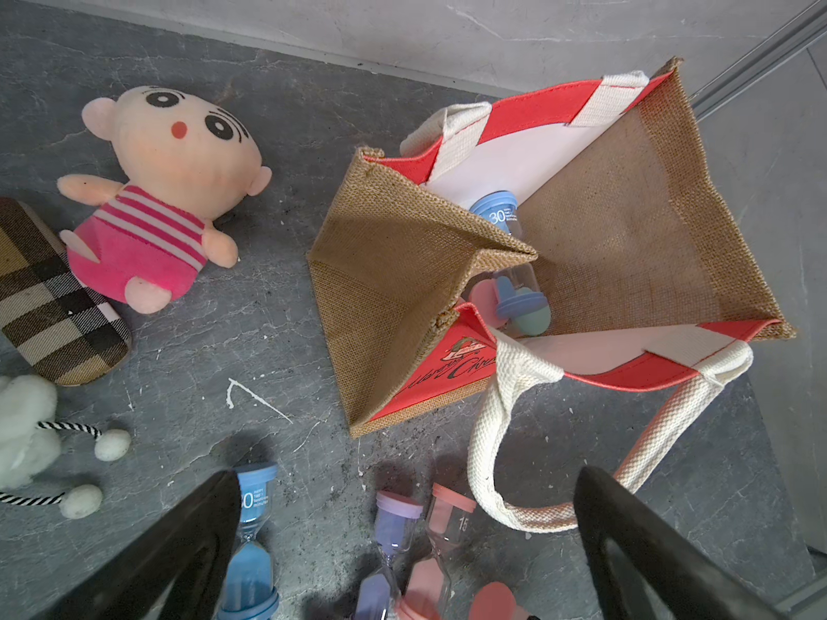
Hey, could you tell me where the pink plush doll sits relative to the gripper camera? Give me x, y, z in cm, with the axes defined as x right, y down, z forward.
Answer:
-19.6, -7.4, 28.1
